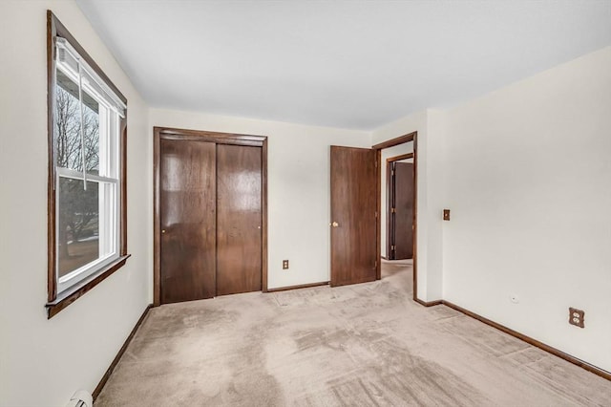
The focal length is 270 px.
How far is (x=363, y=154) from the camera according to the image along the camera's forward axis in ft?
13.0

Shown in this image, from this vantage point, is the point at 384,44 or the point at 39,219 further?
the point at 384,44

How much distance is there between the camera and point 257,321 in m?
2.70

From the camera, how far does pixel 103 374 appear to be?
69.9 inches

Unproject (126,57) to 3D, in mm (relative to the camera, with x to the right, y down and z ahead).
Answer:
(-1347, -1096, 2004)

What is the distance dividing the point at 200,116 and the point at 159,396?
9.17ft

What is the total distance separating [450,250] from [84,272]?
3.40 metres

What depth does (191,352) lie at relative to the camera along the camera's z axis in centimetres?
216

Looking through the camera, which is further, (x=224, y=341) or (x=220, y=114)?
(x=220, y=114)

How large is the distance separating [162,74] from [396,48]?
6.19 feet

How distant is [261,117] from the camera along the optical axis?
338 centimetres

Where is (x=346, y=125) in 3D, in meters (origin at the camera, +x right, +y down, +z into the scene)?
(0.58, -1.11, 3.78)

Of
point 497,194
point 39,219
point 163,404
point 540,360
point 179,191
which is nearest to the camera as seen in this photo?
point 39,219

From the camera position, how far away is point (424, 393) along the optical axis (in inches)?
66.9

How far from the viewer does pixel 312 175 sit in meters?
3.79

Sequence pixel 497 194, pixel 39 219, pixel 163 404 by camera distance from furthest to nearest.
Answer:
1. pixel 497 194
2. pixel 163 404
3. pixel 39 219

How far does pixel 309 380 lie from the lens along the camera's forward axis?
1.82 metres

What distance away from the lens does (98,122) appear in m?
1.92

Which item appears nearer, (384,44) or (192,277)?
(384,44)

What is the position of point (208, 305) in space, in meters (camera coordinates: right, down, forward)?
(-1.14, 1.19, 3.12)

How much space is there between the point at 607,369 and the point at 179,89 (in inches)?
160

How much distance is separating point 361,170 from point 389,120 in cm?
79

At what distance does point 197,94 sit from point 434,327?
3271 mm
